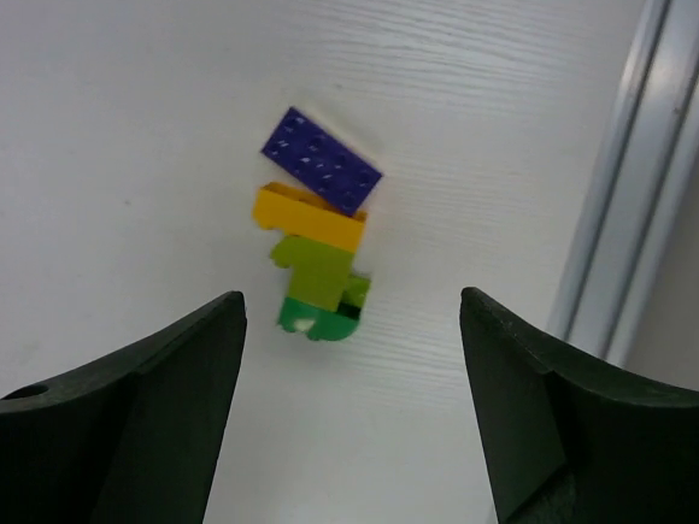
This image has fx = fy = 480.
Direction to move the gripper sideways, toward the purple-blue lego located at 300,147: left.
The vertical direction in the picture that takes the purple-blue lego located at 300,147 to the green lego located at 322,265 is down.
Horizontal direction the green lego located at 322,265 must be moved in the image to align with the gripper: right.
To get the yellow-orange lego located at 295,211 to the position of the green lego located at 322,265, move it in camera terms 14 mm right, 31 mm down and 7 mm forward.
